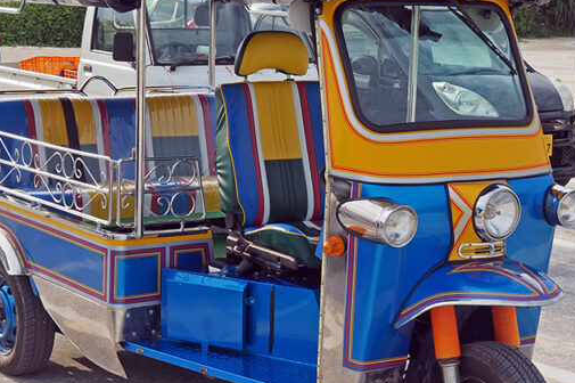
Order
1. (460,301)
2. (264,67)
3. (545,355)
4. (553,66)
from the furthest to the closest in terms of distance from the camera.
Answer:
(553,66)
(545,355)
(264,67)
(460,301)

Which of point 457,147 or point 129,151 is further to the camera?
point 129,151

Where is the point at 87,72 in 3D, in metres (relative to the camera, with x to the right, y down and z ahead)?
(-1.94, -1.16, 11.78)

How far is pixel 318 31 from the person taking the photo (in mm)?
4821

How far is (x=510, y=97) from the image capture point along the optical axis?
16.7ft

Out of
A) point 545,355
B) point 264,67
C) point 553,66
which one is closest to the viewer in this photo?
point 264,67

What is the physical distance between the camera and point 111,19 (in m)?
11.8

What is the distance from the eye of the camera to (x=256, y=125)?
223 inches

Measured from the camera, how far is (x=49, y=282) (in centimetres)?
584

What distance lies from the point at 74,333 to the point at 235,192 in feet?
3.37

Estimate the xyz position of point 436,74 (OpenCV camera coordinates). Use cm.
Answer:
(61, -48, 491)

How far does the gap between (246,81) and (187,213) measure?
2.24 ft

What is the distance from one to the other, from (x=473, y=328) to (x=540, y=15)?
3035 cm

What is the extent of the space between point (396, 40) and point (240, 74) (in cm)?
90

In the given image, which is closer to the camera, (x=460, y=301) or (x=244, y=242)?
(x=460, y=301)

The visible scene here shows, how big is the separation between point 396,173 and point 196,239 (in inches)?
50.4

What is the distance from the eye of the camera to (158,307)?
5.51 metres

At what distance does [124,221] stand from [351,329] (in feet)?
4.82

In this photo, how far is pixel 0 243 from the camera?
6153 millimetres

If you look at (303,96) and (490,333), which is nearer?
(490,333)

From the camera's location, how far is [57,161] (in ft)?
22.6

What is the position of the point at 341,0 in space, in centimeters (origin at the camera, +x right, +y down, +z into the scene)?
(21, -75, 477)

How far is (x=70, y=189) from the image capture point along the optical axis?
641cm
